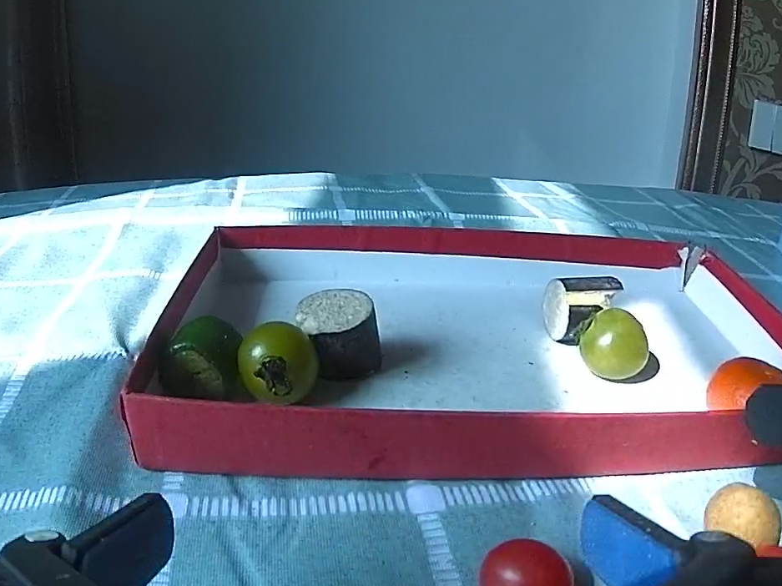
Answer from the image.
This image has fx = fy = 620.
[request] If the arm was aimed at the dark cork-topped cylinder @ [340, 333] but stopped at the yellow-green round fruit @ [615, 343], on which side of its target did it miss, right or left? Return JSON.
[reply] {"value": "right"}
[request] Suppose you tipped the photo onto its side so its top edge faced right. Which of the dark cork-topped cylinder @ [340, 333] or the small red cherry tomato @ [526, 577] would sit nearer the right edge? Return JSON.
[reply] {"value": "the dark cork-topped cylinder"}
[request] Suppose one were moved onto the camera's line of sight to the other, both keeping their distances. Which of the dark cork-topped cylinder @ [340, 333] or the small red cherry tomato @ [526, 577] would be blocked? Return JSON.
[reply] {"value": "the dark cork-topped cylinder"}
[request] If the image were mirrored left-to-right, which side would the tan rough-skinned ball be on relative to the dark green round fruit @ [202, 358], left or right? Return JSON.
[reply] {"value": "left"}
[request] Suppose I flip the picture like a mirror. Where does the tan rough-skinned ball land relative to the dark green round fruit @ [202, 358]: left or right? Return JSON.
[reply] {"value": "left"}
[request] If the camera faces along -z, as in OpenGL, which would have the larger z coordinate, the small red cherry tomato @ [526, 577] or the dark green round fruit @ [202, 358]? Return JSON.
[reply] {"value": "the small red cherry tomato"}
